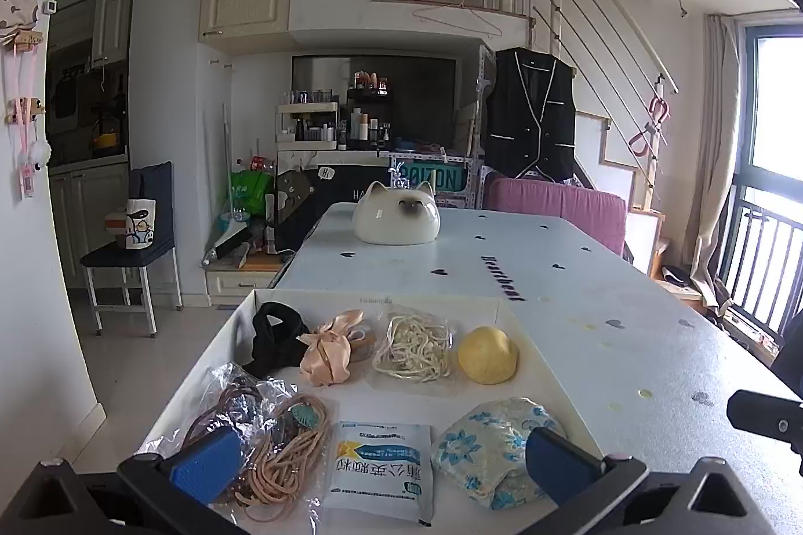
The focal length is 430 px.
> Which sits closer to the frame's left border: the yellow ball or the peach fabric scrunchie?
the peach fabric scrunchie
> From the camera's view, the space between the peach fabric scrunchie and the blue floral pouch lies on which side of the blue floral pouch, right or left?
left
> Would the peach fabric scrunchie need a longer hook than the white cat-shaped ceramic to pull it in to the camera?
no
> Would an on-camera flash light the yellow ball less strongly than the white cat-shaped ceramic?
no
